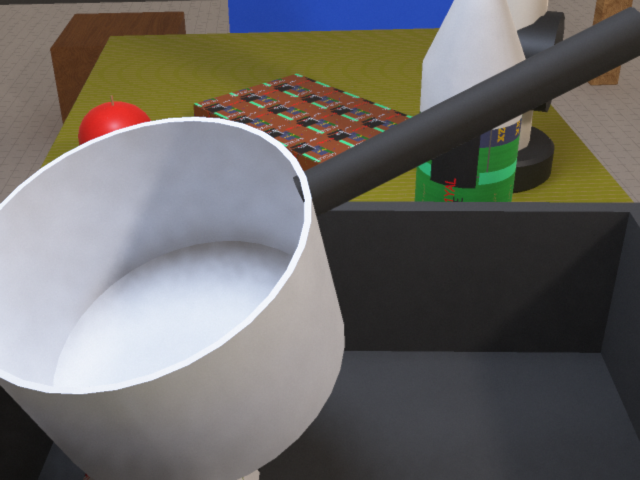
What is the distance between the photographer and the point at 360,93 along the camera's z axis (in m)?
1.085

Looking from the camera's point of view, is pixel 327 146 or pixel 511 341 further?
pixel 327 146

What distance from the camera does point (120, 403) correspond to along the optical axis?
0.331 metres

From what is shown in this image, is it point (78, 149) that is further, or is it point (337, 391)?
point (337, 391)

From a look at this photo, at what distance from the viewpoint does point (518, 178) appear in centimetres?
82.2

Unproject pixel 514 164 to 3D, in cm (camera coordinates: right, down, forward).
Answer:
(14.7, -5.7, 62.6)

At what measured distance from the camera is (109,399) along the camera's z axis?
0.329 m

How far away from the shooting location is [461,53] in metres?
0.574

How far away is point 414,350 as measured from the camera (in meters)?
0.608

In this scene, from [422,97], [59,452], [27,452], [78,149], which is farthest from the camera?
[422,97]

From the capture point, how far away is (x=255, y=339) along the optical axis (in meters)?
0.340

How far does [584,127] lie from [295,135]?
2535mm

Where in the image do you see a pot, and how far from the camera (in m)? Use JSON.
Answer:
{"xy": [199, 260], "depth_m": 0.493}

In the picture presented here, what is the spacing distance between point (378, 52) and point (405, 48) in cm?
4.6

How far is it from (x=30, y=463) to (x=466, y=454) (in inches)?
10.41

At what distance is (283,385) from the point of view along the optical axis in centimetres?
37.1

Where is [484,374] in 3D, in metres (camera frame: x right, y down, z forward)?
(0.116, 0.095, 0.585)

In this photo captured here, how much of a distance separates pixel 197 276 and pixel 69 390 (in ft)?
0.535
